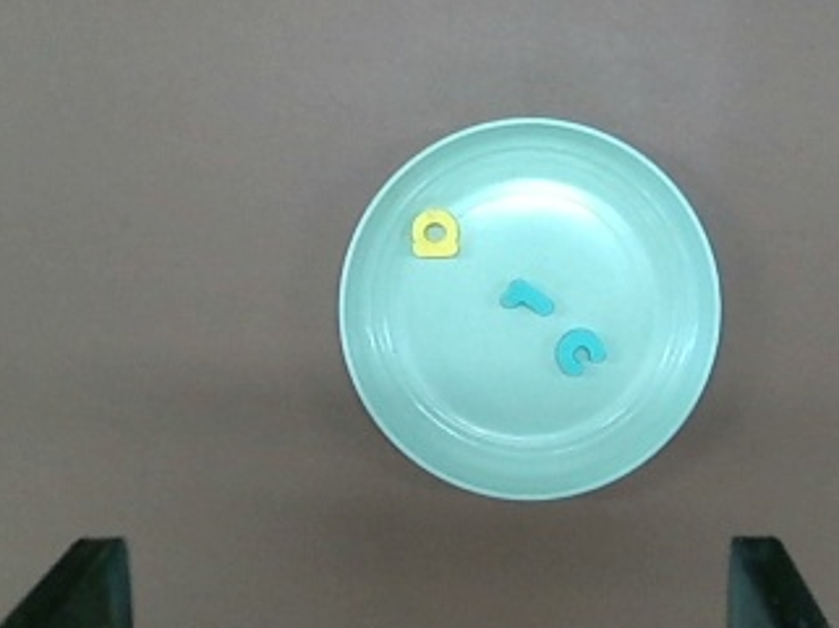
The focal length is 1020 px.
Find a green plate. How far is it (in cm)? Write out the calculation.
Position in the image: (537, 359)
Edge pixels: (341, 310), (720, 310)
Apparent size = 720 - 341 = 379 px
Real size ≈ 19.7 cm
Distance from the camera = focal length × real size / apparent size = 1020 × 19.7 / 379 = 53.0 cm
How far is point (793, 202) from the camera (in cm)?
55.1
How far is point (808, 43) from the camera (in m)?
0.554
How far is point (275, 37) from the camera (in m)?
0.558
